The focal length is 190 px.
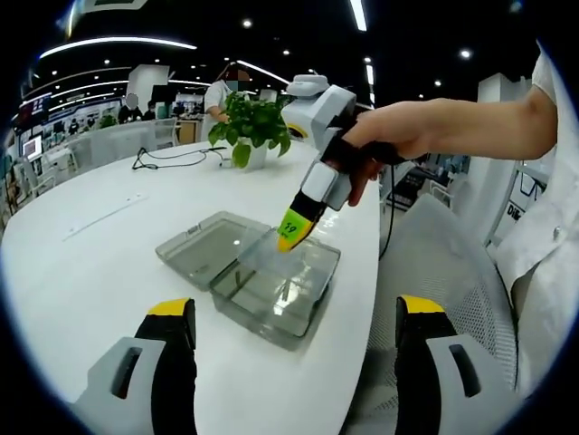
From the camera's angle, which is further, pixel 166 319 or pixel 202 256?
pixel 202 256

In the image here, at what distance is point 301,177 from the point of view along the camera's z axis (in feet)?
2.42

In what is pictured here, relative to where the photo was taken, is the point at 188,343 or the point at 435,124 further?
the point at 435,124

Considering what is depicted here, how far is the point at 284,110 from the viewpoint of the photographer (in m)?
0.18

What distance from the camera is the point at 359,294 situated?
10.43 inches

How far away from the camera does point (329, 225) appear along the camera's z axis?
443 mm

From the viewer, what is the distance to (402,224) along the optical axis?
38.2 centimetres

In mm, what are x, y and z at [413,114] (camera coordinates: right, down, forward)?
(112, -95, 133)

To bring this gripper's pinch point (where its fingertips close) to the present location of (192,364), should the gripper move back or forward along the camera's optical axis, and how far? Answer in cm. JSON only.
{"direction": "back", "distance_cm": 6.6}

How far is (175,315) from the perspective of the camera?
67 mm

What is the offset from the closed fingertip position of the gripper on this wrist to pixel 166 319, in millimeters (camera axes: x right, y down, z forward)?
(-60, -13, -54)

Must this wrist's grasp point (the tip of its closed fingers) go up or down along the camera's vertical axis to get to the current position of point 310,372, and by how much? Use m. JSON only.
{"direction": "down", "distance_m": 0.107}

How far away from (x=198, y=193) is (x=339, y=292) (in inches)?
16.54

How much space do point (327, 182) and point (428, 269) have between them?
0.23 meters

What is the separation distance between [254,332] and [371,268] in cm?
23.4

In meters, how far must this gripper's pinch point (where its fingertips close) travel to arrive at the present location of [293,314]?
0.12

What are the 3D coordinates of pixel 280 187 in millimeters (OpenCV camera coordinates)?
(-41, -93, 605)

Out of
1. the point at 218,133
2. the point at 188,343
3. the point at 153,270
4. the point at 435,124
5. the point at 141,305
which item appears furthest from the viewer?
the point at 218,133

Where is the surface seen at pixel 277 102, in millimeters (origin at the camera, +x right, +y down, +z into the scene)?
(-61, -423, 621)

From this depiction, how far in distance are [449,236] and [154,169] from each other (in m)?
0.90

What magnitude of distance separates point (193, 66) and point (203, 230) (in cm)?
584.6

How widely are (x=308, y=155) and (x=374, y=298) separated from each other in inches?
42.62

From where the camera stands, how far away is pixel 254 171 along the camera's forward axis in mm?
703

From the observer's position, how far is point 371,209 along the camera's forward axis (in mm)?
575

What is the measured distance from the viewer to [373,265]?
33.0cm

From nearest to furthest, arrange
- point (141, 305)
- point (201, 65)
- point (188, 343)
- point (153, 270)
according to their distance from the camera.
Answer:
1. point (188, 343)
2. point (141, 305)
3. point (153, 270)
4. point (201, 65)

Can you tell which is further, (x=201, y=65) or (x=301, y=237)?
(x=201, y=65)
